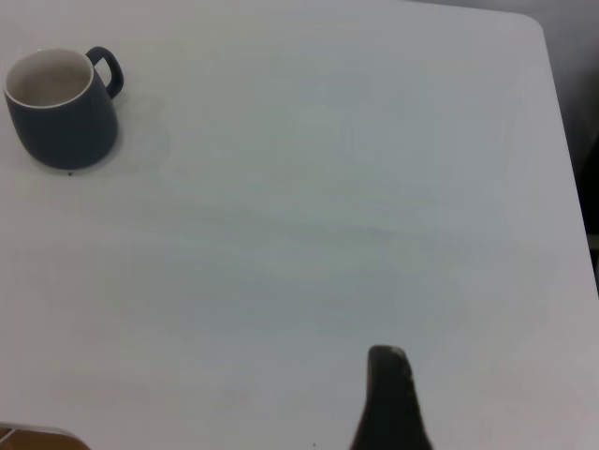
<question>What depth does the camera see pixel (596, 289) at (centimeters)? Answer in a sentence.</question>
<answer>It's roughly 53.8 centimetres from the lens.</answer>
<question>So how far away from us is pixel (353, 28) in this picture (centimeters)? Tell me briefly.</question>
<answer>Around 71.3 centimetres.</answer>
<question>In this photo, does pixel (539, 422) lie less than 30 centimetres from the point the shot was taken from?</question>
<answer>No.</answer>
